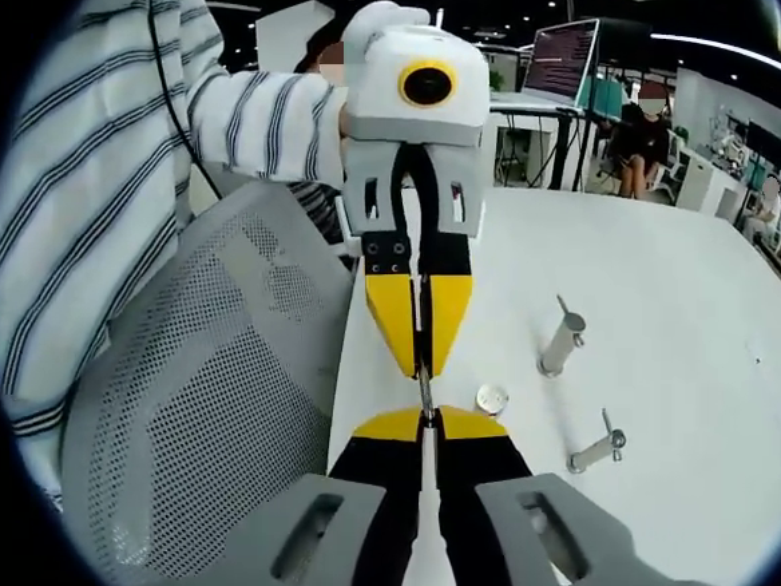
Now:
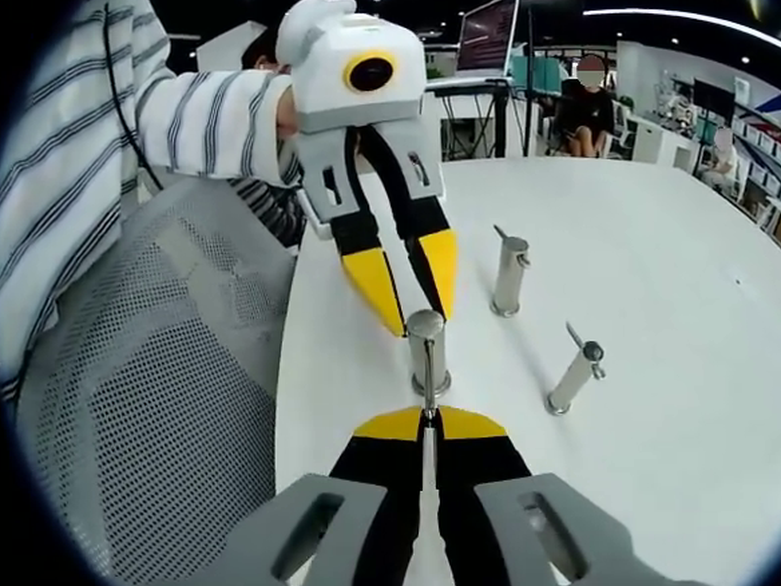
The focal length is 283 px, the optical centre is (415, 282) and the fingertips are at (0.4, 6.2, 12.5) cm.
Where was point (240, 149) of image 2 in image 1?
[303, 153]
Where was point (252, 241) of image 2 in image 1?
[312, 253]
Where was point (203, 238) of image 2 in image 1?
[264, 250]
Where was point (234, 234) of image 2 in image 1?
[294, 246]
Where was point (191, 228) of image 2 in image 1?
[252, 239]
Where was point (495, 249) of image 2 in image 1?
[555, 321]
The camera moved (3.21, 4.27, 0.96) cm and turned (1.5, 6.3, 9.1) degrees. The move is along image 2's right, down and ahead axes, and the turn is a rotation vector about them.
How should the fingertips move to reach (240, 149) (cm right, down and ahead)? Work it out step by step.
In image 1: (303, 153)
Lens distortion: too large to triangulate
Estimated depth ≈ 19.0 cm
Right of the camera ≈ -15.2 cm
Down from the camera ≈ -11.5 cm
Offset = (right, down, depth) - fingertips = (-15.2, -11.5, 19.0) - (0.4, 6.2, 12.5) = (-15.6, -17.7, 6.5) cm
Would the fingertips close on that exact spot? no
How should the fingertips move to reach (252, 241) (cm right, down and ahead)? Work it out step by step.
In image 1: (312, 253)
Lens distortion: too large to triangulate
Estimated depth ≈ 26.7 cm
Right of the camera ≈ -17.7 cm
Down from the camera ≈ -4.4 cm
Offset = (right, down, depth) - fingertips = (-17.7, -4.4, 26.7) - (0.4, 6.2, 12.5) = (-18.1, -10.6, 14.2) cm
Would the fingertips close on that exact spot? no
